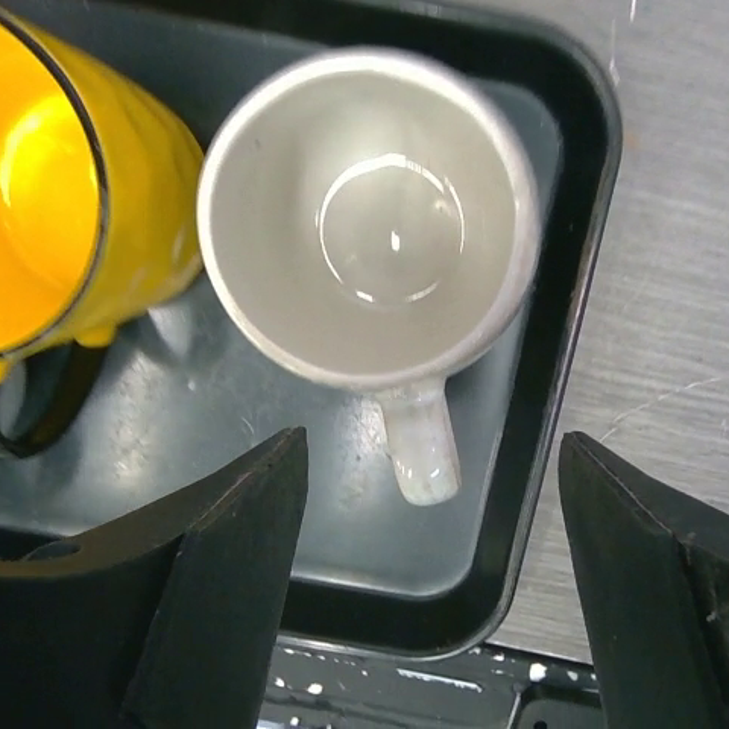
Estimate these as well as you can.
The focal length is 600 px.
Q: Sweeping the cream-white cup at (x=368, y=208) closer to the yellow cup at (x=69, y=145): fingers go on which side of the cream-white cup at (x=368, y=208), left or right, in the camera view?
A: Right
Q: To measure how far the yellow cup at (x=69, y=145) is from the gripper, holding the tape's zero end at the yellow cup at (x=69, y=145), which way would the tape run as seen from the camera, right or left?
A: Right
